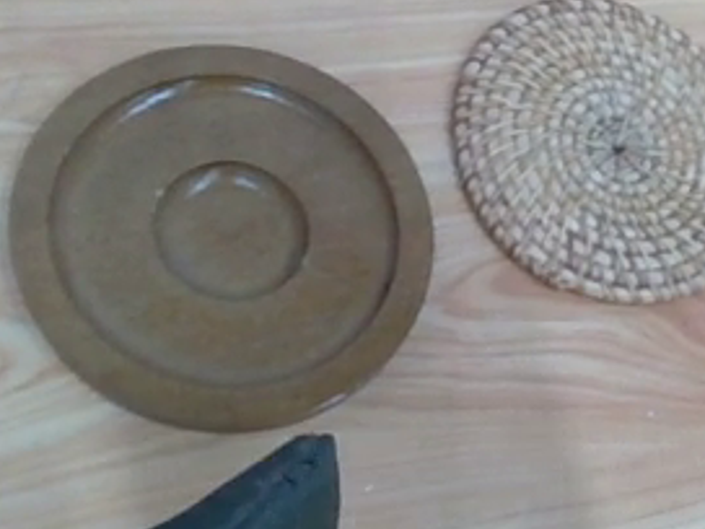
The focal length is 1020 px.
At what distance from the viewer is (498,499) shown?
276 mm

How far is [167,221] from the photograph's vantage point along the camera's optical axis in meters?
0.285

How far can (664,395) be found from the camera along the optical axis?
0.294m

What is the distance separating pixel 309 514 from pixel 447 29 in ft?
0.741

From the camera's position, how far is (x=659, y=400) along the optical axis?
0.963ft

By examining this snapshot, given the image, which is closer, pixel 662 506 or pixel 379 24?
pixel 662 506

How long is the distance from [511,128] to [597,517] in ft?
0.396

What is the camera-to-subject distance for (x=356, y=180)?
29.5cm

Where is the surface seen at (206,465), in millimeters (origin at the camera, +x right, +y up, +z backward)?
(-37, -52, -269)

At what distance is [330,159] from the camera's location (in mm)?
296

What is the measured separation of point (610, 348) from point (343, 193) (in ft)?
0.299

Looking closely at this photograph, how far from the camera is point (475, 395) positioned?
0.938 feet

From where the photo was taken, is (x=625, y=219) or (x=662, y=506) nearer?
(x=662, y=506)

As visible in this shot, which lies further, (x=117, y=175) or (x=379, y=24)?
(x=379, y=24)

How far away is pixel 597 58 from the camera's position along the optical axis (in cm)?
32.8

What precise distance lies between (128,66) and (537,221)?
122 millimetres

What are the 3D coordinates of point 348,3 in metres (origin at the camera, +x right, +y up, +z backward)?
(0.000, 0.080, -0.327)

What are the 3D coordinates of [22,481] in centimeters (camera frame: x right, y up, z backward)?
(-8.0, -5.3, -26.2)

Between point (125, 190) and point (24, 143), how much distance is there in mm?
32

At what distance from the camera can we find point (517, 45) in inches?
12.80

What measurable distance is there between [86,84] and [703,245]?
186 mm
